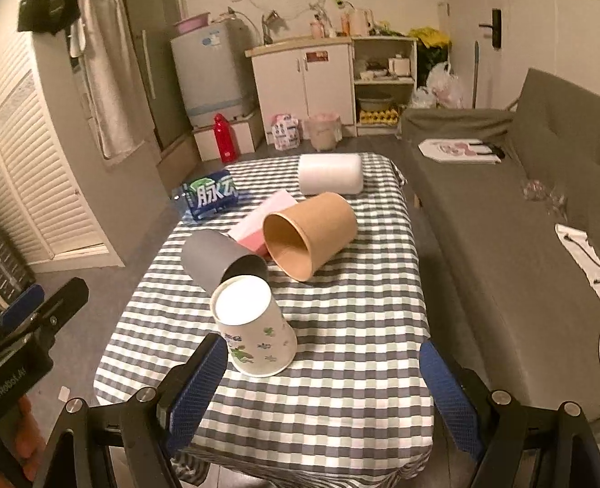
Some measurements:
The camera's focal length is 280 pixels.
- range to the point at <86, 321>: 101.2 centimeters.
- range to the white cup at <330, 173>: 43.1 centimeters.
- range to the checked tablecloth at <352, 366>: 24.0 centimeters.
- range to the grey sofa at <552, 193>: 63.8 centimeters.
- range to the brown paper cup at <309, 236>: 28.6 centimeters.
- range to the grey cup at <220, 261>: 28.3 centimeters.
